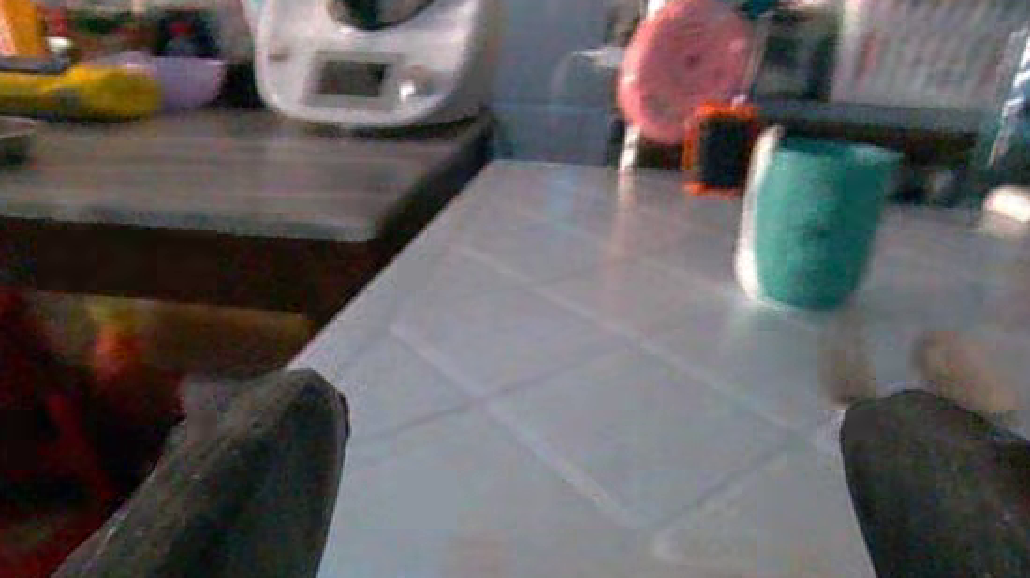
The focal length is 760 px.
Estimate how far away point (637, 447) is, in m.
0.306
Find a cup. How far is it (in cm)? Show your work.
Pixel: (813, 191)
Edge pixels: (744, 209), (874, 234)
Apparent span = sqrt((874 - 744)^2 + (234 - 209)^2) = 132 px
Real span: about 7.6 cm
Distance from the camera = focal length * real span / apparent span = 760 * 7.6 / 132 = 43.8 cm
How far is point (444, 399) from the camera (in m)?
0.334
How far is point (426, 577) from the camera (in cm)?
23.0
